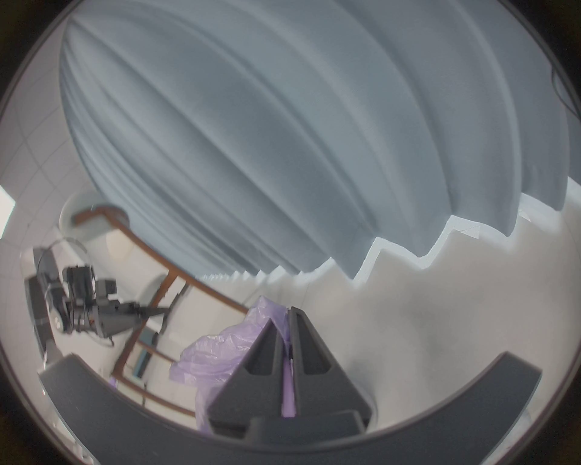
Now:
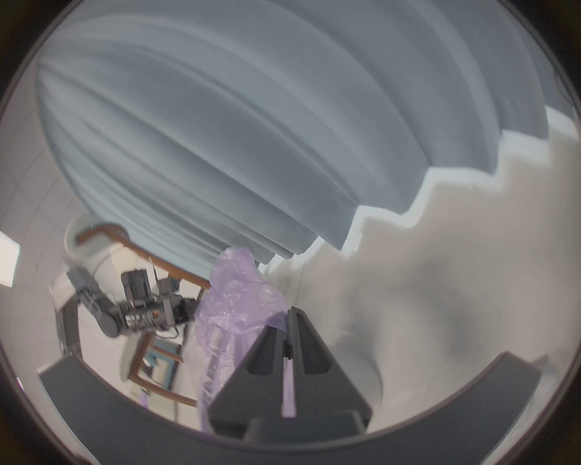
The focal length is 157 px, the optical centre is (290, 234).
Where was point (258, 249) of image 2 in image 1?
[262, 259]
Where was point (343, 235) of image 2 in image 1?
[357, 265]
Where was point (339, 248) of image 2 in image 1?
[351, 277]
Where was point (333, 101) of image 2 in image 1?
[390, 139]
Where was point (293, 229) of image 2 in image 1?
[306, 247]
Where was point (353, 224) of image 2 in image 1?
[367, 254]
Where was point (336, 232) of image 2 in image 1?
[350, 259]
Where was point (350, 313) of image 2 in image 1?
[353, 343]
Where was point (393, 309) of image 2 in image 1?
[397, 346]
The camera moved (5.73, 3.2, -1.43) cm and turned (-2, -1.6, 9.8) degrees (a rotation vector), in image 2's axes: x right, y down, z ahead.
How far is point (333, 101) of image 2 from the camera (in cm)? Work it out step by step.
In image 1: (390, 139)
Lens distortion: too large to triangulate
Estimated depth ≈ 18.2 cm
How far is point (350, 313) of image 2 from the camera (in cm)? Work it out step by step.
In image 1: (353, 343)
Lens distortion: too large to triangulate
Estimated depth ≈ 31.8 cm
